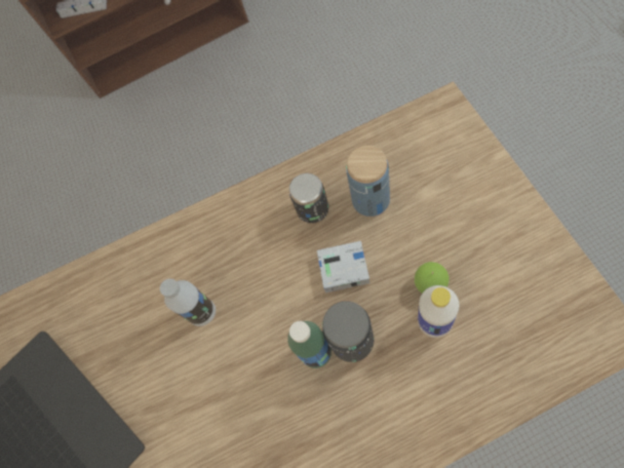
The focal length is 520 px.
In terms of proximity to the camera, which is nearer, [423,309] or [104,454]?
[423,309]

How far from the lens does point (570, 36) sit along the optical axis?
2110 mm

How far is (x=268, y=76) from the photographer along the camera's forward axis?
2271 millimetres

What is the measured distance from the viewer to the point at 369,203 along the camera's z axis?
97.8 cm

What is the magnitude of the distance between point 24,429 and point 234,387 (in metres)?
0.383

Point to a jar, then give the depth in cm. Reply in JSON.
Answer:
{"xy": [309, 198], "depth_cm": 96.6}

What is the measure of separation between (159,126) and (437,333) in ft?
5.683

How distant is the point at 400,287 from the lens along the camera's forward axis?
968 millimetres

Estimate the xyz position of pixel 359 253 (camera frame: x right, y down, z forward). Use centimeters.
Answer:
(9.1, 3.6, 97.9)

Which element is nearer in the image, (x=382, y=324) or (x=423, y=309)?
(x=423, y=309)

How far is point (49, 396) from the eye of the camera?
38.62 inches

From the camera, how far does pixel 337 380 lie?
91.8 cm

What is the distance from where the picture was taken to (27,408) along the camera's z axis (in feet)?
3.211

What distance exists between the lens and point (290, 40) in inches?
91.99

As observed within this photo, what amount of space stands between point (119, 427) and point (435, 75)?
178.4 centimetres

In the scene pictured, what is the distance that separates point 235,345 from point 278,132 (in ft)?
4.352

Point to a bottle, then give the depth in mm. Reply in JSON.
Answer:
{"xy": [437, 311], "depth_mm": 814}

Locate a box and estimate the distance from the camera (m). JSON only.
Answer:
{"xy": [343, 266], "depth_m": 0.973}

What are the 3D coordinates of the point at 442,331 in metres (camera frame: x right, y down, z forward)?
(0.224, 0.167, 0.875)
